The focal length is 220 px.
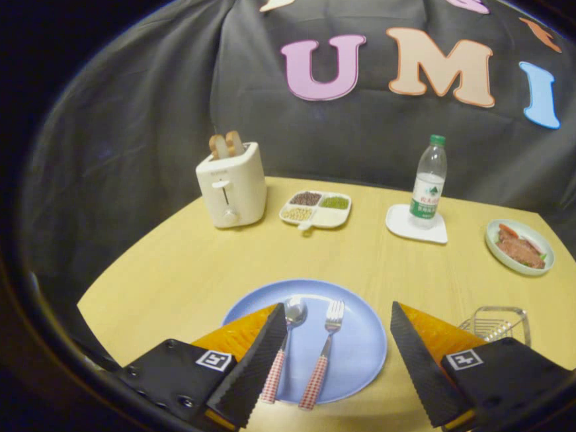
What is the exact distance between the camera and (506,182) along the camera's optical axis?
409 mm

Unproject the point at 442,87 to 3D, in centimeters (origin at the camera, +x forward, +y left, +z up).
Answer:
(39.8, -40.7, 44.6)

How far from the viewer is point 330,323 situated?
24.9 centimetres

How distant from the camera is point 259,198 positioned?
0.527 metres

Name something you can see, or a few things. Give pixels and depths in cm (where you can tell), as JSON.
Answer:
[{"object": "spoon", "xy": [284, 346]}, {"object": "fork", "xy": [323, 352], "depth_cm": 21.1}, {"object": "blue plate", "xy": [356, 346], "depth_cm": 21.0}, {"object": "wire cutlery holder", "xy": [493, 325]}, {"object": "toaster", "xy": [233, 186], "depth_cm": 45.3}, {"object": "water bottle", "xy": [430, 182]}]

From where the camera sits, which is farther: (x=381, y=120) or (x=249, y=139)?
(x=249, y=139)

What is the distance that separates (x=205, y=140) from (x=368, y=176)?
713 millimetres

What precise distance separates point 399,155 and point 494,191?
357 millimetres

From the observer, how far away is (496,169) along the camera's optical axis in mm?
415

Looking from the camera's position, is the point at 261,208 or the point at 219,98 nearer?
the point at 261,208

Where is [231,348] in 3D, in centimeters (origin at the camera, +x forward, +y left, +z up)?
(8.5, 3.3, -7.2)

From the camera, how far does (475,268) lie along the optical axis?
274mm

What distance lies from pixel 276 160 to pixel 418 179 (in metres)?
0.562

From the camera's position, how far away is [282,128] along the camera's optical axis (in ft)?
2.414

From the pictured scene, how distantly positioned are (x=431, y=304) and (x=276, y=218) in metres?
0.395

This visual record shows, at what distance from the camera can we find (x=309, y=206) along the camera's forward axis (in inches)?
20.74

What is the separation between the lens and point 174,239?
19.50 inches

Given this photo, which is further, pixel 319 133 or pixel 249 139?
pixel 249 139
